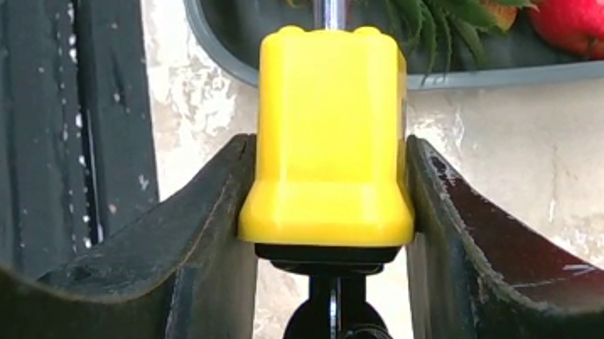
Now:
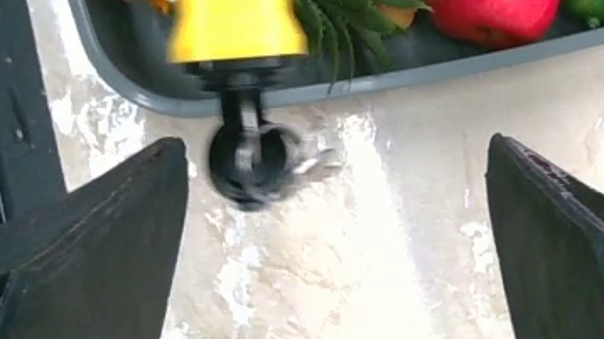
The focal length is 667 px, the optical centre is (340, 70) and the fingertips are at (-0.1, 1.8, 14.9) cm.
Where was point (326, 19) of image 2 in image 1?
[426, 10]
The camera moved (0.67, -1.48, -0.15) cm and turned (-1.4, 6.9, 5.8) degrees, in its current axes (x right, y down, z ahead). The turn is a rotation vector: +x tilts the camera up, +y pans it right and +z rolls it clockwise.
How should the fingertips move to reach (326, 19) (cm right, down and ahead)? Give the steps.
Same point in image 1: (426, 10)
Lens distortion: small
Corrected for the turn = (426, 10) rotated by (1.4, -6.9, -5.8) degrees = (338, -10)
Parallax in y = -10 - 19 = -29 px
Pixels from centre = -10 - 70 = -80 px
Depth = (focal length * move down - pixels from centre * move ahead) / parallax = (667 * (-1.48) - (-80) * (-0.15)) / (-29) = (-987.16 - 12) / (-29) = -999.16 / (-29) = 34.5 cm
Right of the camera = (x - centre x) * depth / focal length = (326 - 340) * 34.5 / 667 = -0.7 cm
Down from the camera = (y - centre y) * depth / focal length = (19 - 70) * 34.5 / 667 = -2.6 cm
Offset = (right, down, depth) - fingertips = (-0.7, -2.6, 34.5) - (-0.1, 1.8, 14.9) = (-0.6, -4.4, 19.6) cm
Would closing now pinch that exact spot? no
